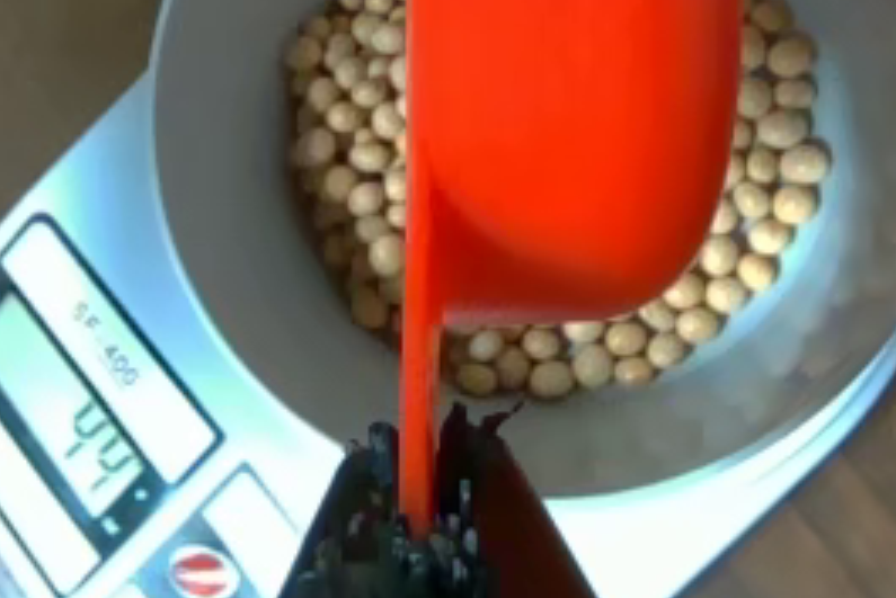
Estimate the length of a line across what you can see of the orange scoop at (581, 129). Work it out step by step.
Physical size: about 2.4 cm
Edges: (412, 125), (729, 134)
Size in pixels = sqrt((729 - 412)^2 + (134 - 125)^2) = 317 px
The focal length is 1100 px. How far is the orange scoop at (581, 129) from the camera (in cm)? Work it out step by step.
Distance = focal length * physical size / size in pixels = 1100 * 2.4 / 317 = 8.3 cm
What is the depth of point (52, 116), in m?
0.275
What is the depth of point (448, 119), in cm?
7.8
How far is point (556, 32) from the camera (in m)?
0.077
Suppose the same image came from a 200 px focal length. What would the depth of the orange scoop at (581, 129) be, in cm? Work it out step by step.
Distance = focal length * physical size / size in pixels = 200 * 2.4 / 317 = 1.5 cm
